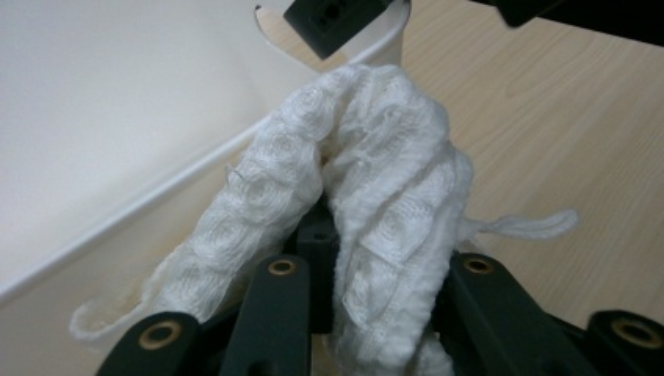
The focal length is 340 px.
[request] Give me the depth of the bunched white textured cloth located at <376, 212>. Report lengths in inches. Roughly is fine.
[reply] The z-distance from the camera to the bunched white textured cloth located at <376, 212> is 3 in.
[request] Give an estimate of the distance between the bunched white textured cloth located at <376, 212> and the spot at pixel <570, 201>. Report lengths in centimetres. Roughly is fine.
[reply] The segment joining the bunched white textured cloth located at <376, 212> and the spot at pixel <570, 201> has a length of 20 cm.
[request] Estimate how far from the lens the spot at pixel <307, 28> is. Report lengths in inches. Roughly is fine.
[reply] Looking through the camera, the spot at pixel <307, 28> is about 5 in away.
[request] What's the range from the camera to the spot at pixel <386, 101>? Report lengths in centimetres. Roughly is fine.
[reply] The spot at pixel <386, 101> sits 8 cm from the camera.
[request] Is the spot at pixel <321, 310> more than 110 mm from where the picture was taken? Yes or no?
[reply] no
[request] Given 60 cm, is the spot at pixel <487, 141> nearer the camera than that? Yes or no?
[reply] yes
